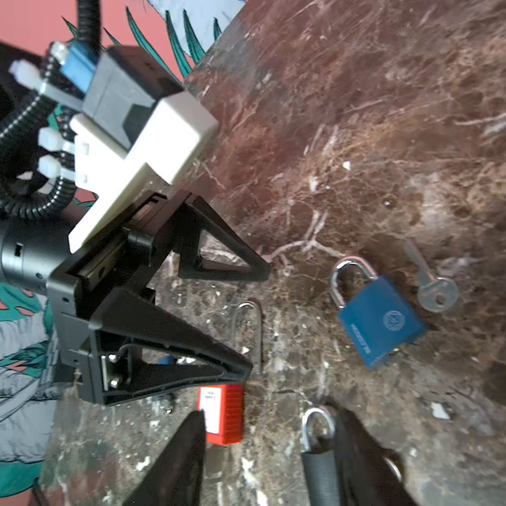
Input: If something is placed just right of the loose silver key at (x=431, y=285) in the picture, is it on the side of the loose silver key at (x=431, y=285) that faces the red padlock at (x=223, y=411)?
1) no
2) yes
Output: 1
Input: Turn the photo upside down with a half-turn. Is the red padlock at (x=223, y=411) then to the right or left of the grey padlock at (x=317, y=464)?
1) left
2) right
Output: 2
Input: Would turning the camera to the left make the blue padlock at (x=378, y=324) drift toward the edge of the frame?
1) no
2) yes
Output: 2
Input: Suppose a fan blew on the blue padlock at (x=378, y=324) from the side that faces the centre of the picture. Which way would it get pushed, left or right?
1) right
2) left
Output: 1
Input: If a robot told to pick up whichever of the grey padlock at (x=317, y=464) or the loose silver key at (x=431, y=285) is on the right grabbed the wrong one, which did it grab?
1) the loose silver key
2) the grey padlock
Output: 2
